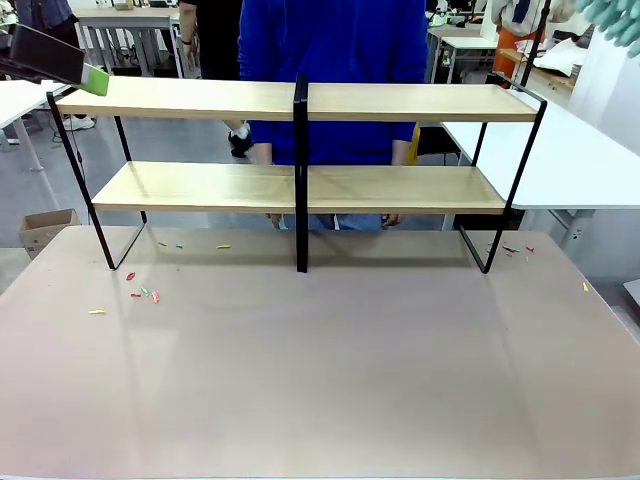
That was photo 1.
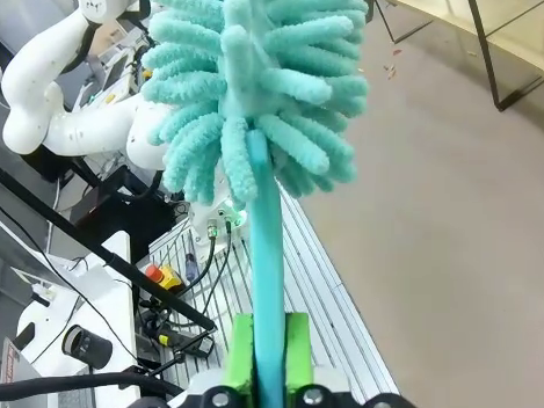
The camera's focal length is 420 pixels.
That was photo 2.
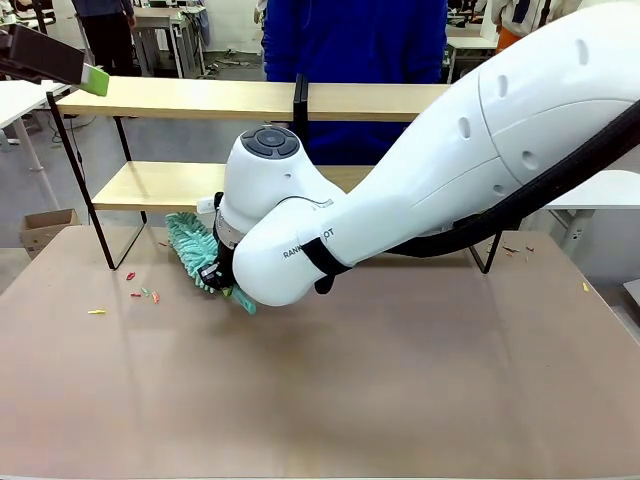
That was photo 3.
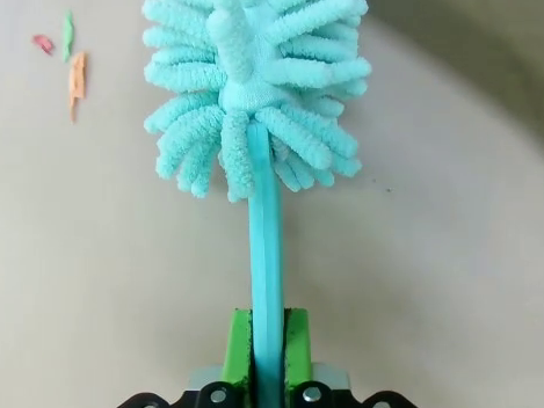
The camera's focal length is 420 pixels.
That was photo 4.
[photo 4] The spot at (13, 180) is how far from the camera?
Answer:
approx. 21.9 centimeters
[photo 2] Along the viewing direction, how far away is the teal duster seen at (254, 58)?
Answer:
approx. 10.5 centimeters
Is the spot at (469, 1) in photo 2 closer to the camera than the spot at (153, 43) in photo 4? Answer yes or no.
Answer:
no
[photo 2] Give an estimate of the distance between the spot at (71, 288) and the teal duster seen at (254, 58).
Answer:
approx. 115.0 centimeters
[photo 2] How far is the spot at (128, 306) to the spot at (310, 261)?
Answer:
approx. 51.8 centimeters
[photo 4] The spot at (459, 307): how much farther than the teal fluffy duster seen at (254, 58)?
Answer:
approx. 8.1 centimeters
